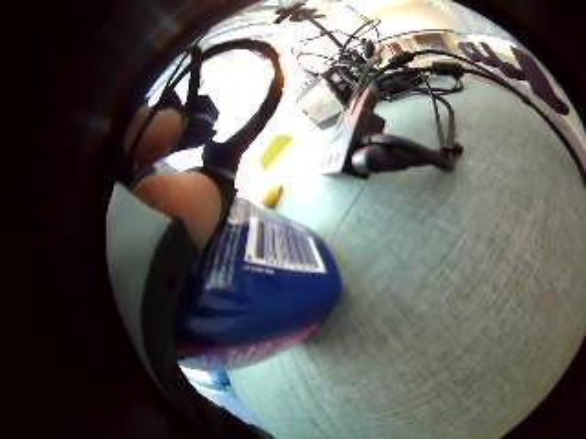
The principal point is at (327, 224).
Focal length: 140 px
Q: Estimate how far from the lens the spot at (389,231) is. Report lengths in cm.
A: 7.4 centimeters.
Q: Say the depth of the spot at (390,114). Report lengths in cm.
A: 13.5 centimeters.
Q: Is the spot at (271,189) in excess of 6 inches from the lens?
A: Yes.
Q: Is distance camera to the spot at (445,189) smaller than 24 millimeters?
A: No.
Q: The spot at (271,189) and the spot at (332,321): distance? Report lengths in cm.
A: 23.7 centimeters.
